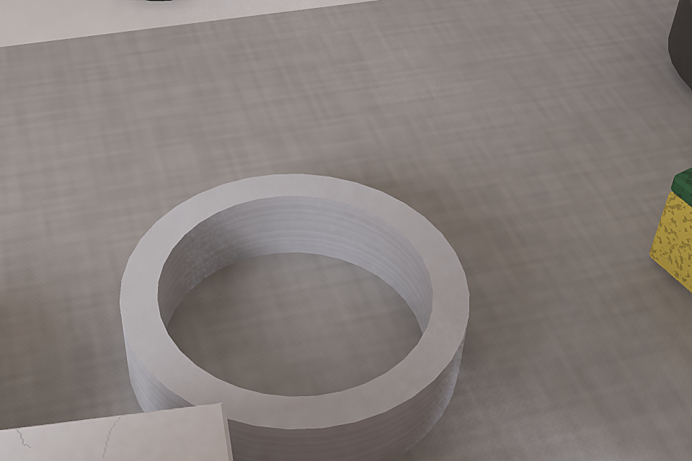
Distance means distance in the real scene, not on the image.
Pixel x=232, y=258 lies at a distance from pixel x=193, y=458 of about 0.12 m.
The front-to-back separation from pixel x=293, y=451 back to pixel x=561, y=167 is 0.11 m.
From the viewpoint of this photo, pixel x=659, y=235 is 0.35 m away.
